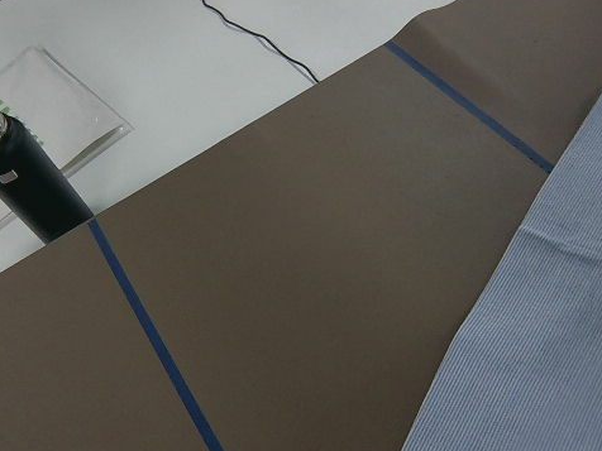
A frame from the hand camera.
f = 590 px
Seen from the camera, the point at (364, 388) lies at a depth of 49 cm.
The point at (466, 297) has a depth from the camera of 52 cm.
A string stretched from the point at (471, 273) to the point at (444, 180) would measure 11 cm.
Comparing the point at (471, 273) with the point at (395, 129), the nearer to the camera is the point at (471, 273).
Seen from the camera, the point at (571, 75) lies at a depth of 64 cm.
